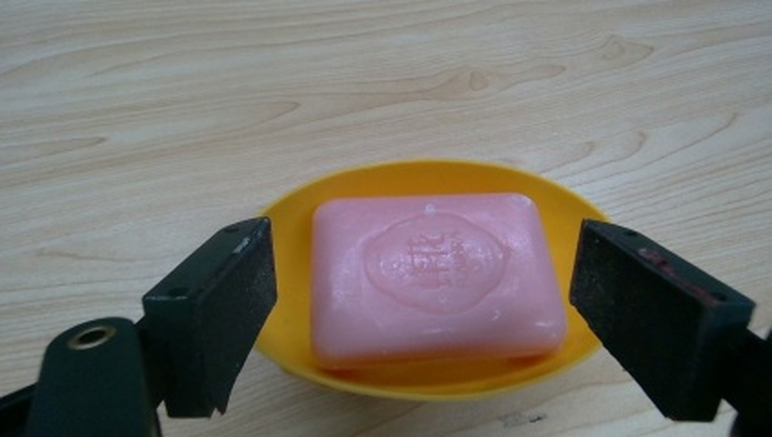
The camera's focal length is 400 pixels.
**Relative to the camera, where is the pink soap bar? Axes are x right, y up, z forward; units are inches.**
(0.6, -0.8, 4.6)

